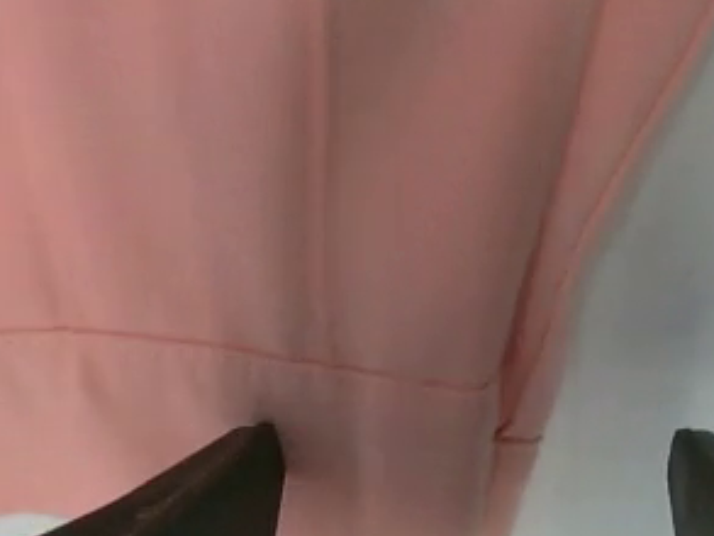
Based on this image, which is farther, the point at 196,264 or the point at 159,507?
the point at 196,264

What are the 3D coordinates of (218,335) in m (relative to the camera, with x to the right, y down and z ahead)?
(-0.022, 0.011, 0.160)

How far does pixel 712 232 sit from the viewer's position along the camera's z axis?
0.14 meters

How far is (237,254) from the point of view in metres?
0.15

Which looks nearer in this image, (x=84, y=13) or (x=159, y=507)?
(x=159, y=507)

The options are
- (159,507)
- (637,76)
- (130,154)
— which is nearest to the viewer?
(159,507)

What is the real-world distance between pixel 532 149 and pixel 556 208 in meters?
0.01

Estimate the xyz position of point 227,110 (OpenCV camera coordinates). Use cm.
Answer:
(-1.8, -2.2, 14.2)

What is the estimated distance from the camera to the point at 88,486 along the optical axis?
0.598ft

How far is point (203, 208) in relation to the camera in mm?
150

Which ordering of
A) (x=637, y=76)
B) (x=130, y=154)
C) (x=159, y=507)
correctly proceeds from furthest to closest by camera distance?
(x=130, y=154)
(x=637, y=76)
(x=159, y=507)

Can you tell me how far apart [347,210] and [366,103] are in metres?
0.02

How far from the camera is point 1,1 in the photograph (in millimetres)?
145

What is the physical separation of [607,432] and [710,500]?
2.04 inches

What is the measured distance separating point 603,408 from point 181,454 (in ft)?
0.24

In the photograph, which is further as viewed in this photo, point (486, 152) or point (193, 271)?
point (193, 271)

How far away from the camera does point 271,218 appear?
147 millimetres

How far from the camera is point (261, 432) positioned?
0.477 ft

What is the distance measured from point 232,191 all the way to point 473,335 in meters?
0.04

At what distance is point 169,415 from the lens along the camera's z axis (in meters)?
0.17

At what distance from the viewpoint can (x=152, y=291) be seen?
0.16 metres

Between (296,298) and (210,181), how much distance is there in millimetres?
22

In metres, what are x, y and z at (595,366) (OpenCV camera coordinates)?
(0.041, 0.017, 0.160)
